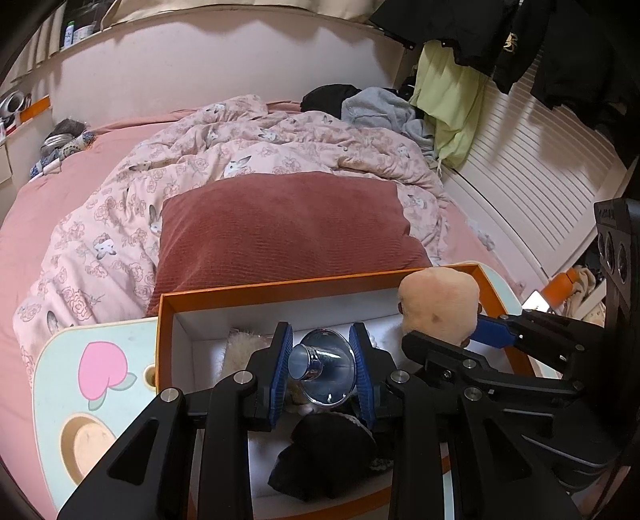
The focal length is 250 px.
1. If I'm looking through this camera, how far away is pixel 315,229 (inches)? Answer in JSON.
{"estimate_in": 10.0}
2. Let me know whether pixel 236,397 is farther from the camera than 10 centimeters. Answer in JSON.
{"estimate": false}
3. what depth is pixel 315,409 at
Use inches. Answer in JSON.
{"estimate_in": 5.0}
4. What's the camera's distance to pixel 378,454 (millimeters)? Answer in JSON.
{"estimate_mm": 112}
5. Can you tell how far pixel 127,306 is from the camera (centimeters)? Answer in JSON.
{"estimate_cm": 22.3}
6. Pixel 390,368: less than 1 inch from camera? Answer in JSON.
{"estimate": false}
